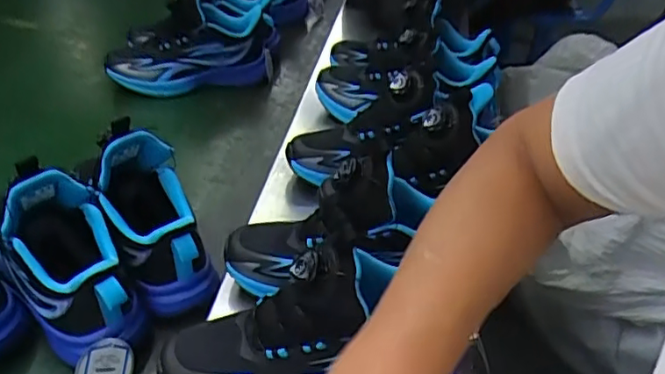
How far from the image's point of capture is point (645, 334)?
108.6cm

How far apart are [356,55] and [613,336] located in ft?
2.26

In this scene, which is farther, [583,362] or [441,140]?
[583,362]

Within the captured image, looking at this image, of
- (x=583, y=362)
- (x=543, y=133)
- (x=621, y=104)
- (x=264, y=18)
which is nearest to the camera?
(x=621, y=104)

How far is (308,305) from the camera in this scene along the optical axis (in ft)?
1.36

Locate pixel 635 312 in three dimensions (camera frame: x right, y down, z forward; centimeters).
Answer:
(54.0, 22.4, 106.9)

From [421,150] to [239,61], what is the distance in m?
0.37

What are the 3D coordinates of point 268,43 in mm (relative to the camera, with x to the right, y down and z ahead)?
(-99, -224, 936)

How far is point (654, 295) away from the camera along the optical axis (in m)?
1.06

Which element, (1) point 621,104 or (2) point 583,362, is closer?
(1) point 621,104

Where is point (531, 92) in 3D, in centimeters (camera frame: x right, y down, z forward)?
(45.6, -21.6, 137.6)

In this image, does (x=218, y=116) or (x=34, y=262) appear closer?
(x=34, y=262)

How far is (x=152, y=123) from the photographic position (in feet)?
2.73

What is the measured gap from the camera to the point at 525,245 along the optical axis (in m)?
0.33

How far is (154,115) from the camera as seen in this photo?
822 mm

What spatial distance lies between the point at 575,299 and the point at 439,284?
824mm

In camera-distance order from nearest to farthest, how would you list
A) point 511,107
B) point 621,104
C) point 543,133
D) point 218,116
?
point 621,104 → point 543,133 → point 218,116 → point 511,107

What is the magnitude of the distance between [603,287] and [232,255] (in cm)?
75.5

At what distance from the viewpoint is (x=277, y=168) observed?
717 mm

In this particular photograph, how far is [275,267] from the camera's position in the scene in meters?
0.52

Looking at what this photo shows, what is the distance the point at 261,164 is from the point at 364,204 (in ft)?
1.01

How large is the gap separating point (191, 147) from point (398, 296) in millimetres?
553

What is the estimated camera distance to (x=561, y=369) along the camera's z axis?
1.18 m
